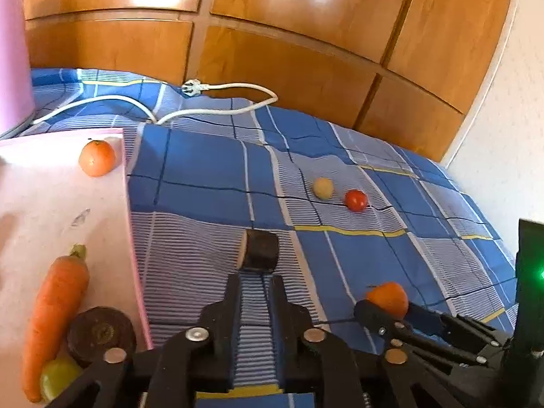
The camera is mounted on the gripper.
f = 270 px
**which one is more distant the dark cut chunk at (260, 256) or the tangerine at (97, 157)**
The tangerine

**In terms of distance to the camera, which is greater: the carrot at (53, 314) or the green fruit at (58, 376)?**
The carrot

**How far is it from the tangerine at (97, 157) over to the carrot at (53, 314)? No need to be exact.**
Approximately 16 cm

**Between the dark cut chunk at (260, 256) and the green fruit at (58, 376), what's the distance? No need to be exact.**
Approximately 15 cm

